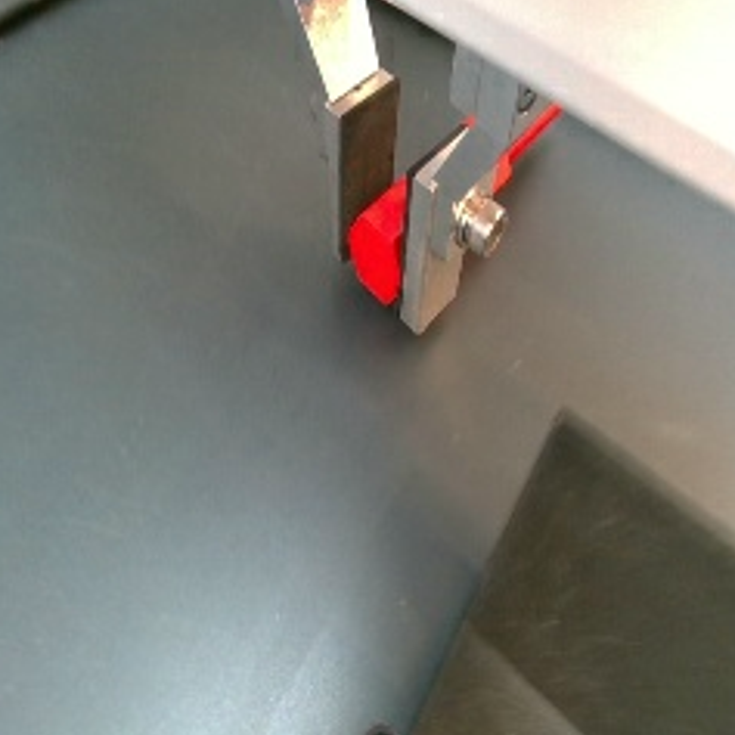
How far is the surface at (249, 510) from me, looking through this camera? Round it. 5 inches
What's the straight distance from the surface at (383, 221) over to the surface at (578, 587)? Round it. 4 inches
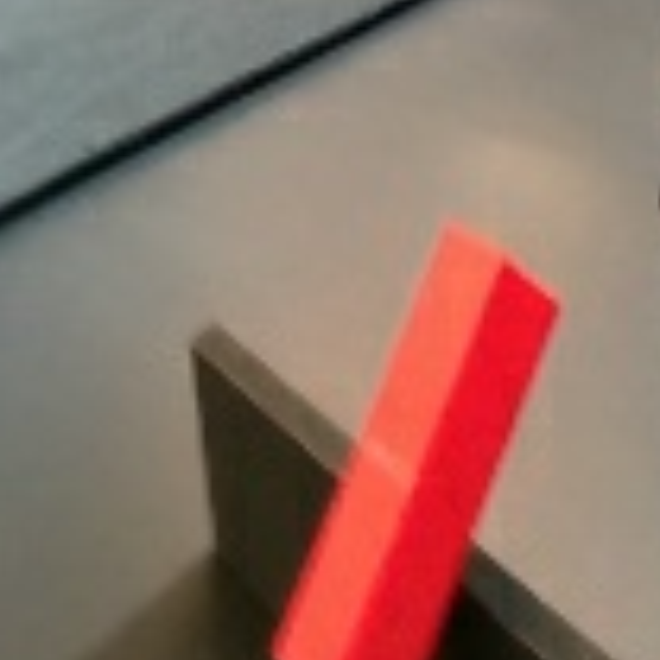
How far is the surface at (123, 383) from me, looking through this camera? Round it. 11 inches
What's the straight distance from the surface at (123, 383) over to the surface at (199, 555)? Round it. 2 inches
